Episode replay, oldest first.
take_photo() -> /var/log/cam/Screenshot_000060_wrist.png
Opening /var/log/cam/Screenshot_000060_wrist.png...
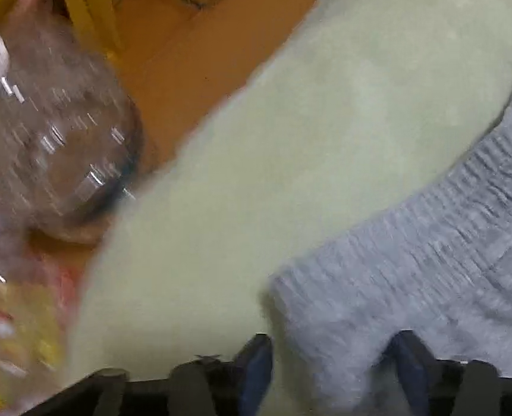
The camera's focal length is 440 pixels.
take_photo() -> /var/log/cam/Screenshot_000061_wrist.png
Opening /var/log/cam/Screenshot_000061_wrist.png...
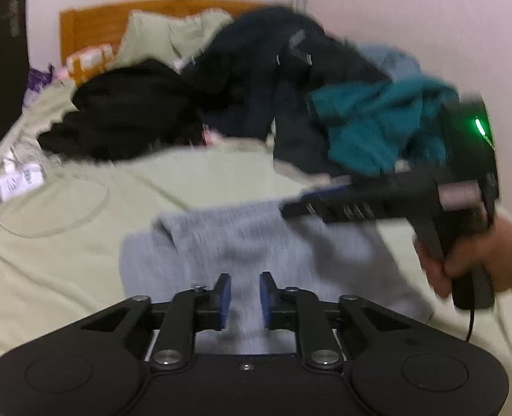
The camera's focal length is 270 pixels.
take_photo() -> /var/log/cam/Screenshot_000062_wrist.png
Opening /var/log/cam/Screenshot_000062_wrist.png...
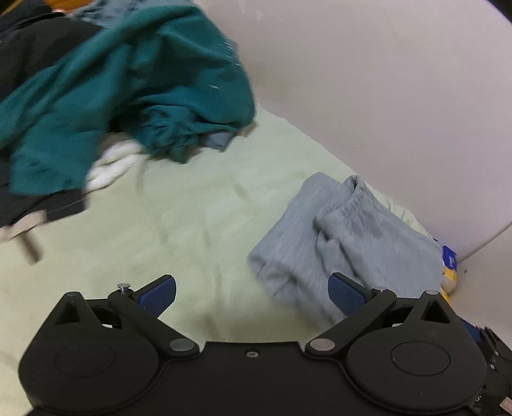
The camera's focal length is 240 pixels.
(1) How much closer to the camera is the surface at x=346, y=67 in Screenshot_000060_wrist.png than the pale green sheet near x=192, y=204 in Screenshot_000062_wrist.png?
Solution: 15.6 centimeters.
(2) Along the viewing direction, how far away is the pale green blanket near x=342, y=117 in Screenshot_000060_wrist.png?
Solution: 21.4 centimeters.
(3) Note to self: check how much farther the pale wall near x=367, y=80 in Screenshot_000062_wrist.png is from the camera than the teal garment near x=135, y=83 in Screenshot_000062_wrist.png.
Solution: 12.1 centimeters.
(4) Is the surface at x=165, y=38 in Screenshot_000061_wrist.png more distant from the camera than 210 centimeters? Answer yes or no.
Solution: No.
